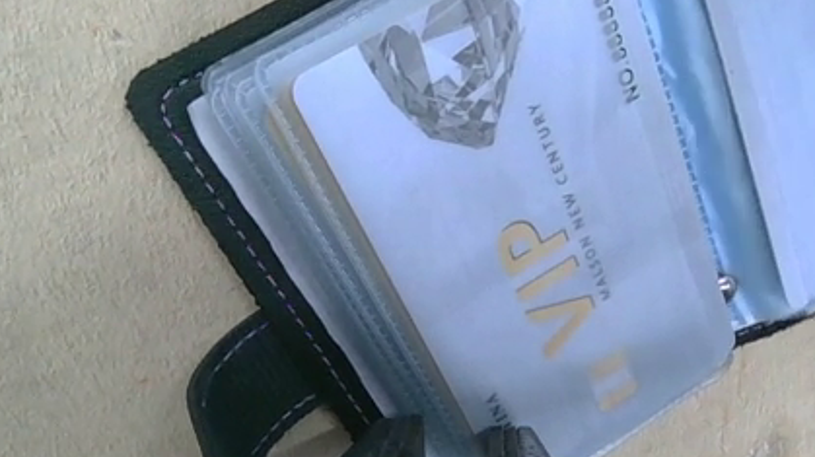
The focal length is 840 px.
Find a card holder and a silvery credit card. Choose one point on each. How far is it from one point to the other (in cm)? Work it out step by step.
Card holder: at (551, 154), depth ≈ 13.2 cm
Silvery credit card: at (489, 129), depth ≈ 12.6 cm
Offset in the image plane ≈ 1.0 cm
Depth offset = 13.2 - 12.6 = 0.6 cm
Straight-line distance = √(offset in the image plane² + depth offset²) = √(1.0² + 0.6²) = 1.2 cm
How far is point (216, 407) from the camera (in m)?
0.141
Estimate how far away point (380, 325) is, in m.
0.134
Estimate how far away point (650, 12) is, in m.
0.139
